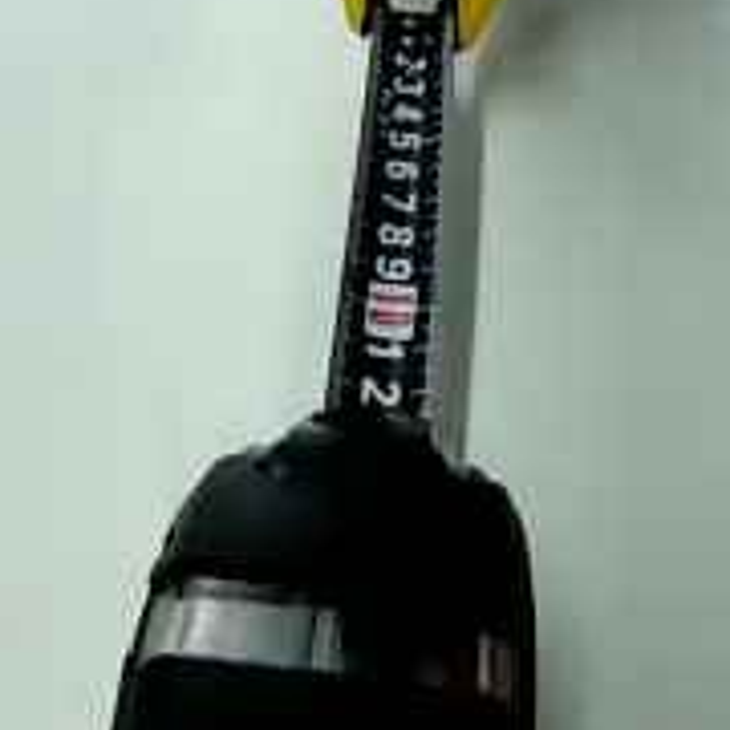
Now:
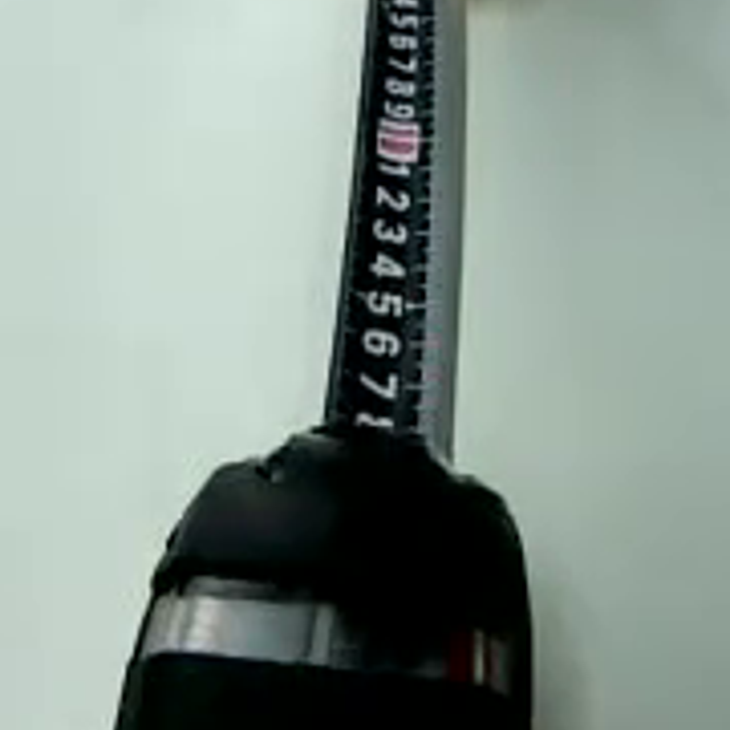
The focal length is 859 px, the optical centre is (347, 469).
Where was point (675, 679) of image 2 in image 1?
[673, 679]
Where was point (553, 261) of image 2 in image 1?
[554, 272]
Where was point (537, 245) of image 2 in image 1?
[538, 256]
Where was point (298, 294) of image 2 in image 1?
[303, 300]
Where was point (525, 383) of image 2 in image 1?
[526, 389]
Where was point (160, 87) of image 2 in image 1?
[169, 98]
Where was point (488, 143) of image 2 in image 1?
[491, 157]
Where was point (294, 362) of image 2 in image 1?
[299, 367]
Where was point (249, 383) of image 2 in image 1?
[255, 386]
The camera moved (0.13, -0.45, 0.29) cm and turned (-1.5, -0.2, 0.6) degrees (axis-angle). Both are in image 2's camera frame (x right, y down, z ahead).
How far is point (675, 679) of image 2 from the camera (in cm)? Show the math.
Match in image 1: (673, 679)
Lens distortion: too large to triangulate
Depth by eye: about 16.1 cm
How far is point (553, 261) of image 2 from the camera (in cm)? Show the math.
Match in image 1: (554, 272)
Lens distortion: too large to triangulate
Depth by eye: about 20.7 cm
